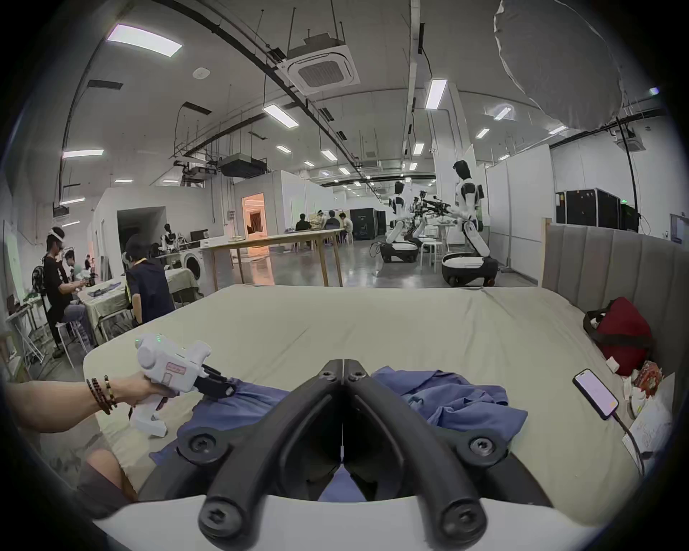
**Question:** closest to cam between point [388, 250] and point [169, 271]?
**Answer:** Point [169, 271] is the nearer one.

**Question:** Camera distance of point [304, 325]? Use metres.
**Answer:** Somewhere near 0.70 m.

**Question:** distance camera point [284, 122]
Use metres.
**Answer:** The depth is 3.72 m.

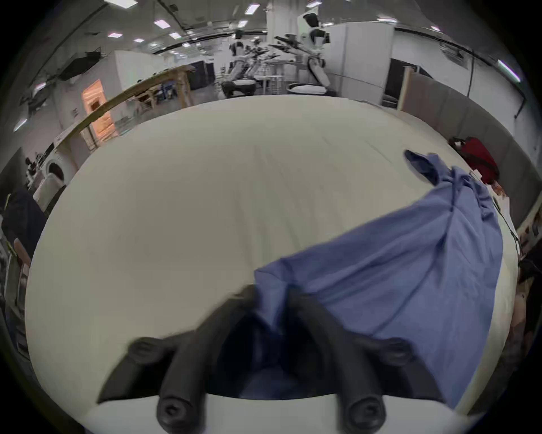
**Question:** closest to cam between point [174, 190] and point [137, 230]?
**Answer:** Point [137, 230] is the nearer one.

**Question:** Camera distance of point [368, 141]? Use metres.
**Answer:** Somewhere near 0.27 m.

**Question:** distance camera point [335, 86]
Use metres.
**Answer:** The depth is 2.35 m.

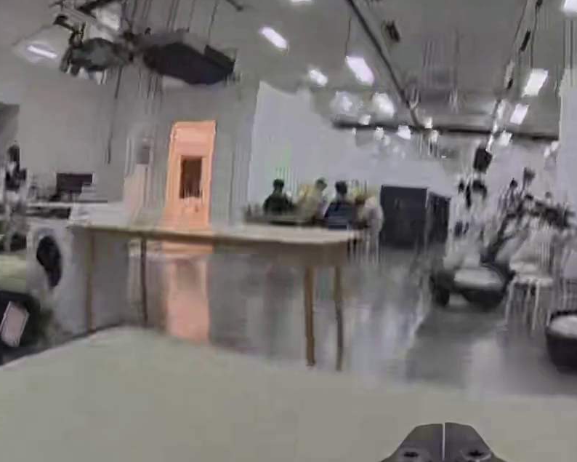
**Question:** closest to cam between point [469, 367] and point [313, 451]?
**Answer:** Point [313, 451] is the nearer one.

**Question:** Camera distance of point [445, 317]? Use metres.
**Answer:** Somewhere near 3.36 m.

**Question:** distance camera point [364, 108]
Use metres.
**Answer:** The depth is 9.23 m.

